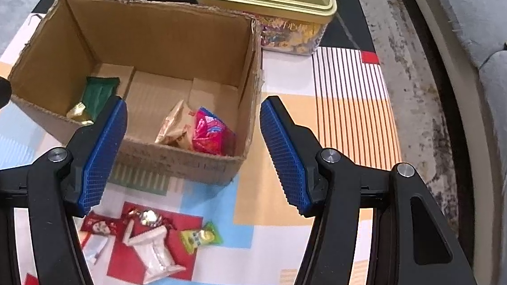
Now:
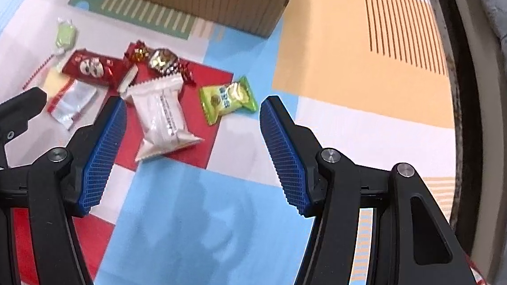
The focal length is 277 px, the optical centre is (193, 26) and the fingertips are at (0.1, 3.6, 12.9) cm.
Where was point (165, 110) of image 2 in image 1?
[157, 254]
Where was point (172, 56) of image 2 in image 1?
[157, 213]
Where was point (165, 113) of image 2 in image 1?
[157, 257]
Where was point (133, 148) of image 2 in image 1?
[140, 275]
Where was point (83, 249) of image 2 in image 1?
out of view
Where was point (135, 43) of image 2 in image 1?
[129, 207]
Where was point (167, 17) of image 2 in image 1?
[148, 179]
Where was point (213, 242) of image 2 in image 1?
out of view
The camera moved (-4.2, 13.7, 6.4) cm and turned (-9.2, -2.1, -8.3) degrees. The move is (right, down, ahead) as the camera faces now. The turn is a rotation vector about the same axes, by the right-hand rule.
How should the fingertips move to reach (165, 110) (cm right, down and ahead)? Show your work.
In image 1: (157, 254)
Lens distortion: too large to triangulate
Depth by eye: about 18.7 cm
Right of the camera: about -1.9 cm
Down from the camera: about 5.9 cm
Offset = (right, down, depth) - fingertips = (-1.9, 5.9, 18.7) - (0.1, 3.6, 12.9) = (-2.0, 2.3, 5.8) cm
Would closing now pinch that exact spot? no
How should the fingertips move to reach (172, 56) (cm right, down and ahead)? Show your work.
In image 1: (157, 213)
Lens distortion: too large to triangulate
Depth by eye: about 22.4 cm
Right of the camera = (x - centre x) * depth / focal length = (172 - 193) * 22.4 / 277 = -1.7 cm
Down from the camera = (y - centre y) * depth / focal length = (56 - 26) * 22.4 / 277 = 2.4 cm
Offset = (right, down, depth) - fingertips = (-1.7, 2.4, 22.4) - (0.1, 3.6, 12.9) = (-1.8, -1.2, 9.5) cm
Would closing now pinch that exact spot? no
